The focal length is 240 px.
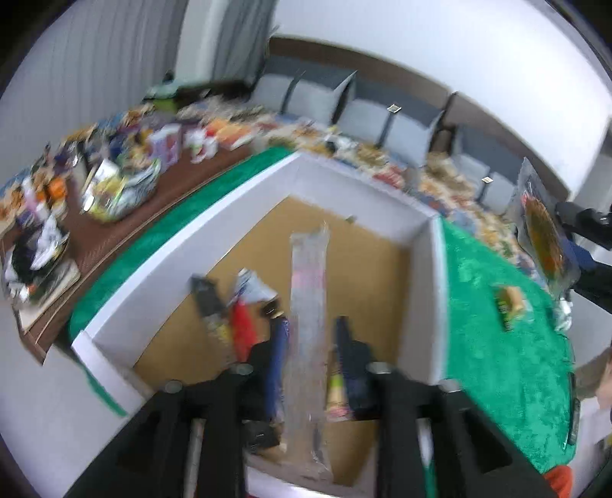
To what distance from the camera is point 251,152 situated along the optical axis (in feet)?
2.87

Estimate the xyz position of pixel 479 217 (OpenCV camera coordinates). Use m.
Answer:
(0.911, -0.247, 1.001)

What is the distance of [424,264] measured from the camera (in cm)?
37.4

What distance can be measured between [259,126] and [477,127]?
1.33 meters

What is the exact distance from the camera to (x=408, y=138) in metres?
1.10

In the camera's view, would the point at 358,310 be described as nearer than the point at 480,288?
Yes

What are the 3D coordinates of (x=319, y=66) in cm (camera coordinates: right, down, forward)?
(6.5, -121.1, 107.9)

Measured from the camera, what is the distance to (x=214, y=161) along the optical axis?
2.259ft

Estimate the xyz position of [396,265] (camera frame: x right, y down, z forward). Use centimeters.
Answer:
(16.9, 0.4, 43.6)

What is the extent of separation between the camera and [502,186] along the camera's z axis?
3.436ft

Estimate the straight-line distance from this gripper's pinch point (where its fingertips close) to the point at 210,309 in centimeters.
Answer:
18.5

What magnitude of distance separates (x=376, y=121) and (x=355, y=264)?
3.569 ft

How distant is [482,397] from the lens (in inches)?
10.82

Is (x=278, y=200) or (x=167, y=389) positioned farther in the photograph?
(x=278, y=200)

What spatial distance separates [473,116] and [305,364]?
1.69 metres

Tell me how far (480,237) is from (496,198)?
572 mm

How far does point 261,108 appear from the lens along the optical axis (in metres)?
1.15

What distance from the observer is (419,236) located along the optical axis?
457 millimetres

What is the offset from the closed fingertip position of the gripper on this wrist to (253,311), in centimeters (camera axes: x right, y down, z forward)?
(-6.9, 2.5, 15.5)

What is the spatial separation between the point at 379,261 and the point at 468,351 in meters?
0.25

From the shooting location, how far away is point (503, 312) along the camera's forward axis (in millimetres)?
419

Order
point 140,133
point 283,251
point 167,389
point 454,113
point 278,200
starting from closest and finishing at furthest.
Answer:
point 167,389
point 283,251
point 278,200
point 140,133
point 454,113

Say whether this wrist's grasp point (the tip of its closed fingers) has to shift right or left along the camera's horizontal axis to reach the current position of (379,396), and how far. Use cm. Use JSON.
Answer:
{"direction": "right", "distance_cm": 2.4}

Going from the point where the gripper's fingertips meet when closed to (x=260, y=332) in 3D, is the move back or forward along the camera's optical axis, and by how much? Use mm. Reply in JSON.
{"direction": "forward", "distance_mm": 135}

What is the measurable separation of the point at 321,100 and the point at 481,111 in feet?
3.41

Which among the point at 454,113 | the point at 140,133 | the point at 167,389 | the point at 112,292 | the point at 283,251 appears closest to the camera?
the point at 167,389
